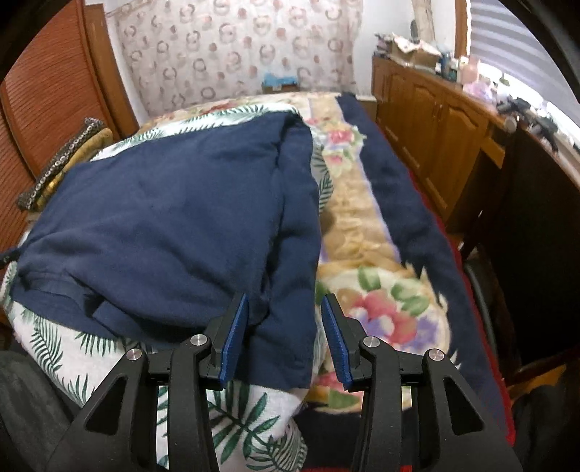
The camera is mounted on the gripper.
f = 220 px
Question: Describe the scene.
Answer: This is a bedroom with a bed covered in floral and leaf-patterned fabric, and a wrinkled navy cloth lies on top. Wooden cabinets topped with assorted small items stand along the right side, and a patterned curtain hangs at the back. Dark gripper fingers reach in from the bottom of the view.

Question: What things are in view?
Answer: Bed, navy cloth, floral and leaf-print bedding, patterned curtain, wooden cabinets, assorted small items, window blinds, gripper fingers.

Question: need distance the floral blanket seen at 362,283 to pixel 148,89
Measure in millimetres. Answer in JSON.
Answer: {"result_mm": 2520}

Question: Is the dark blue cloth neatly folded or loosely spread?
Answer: It is loosely spread out, with wrinkles and a fold running through it.

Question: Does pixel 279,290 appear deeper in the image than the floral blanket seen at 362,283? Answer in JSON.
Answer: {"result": false}

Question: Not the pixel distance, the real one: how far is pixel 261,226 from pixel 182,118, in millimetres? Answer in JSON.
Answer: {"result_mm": 1410}

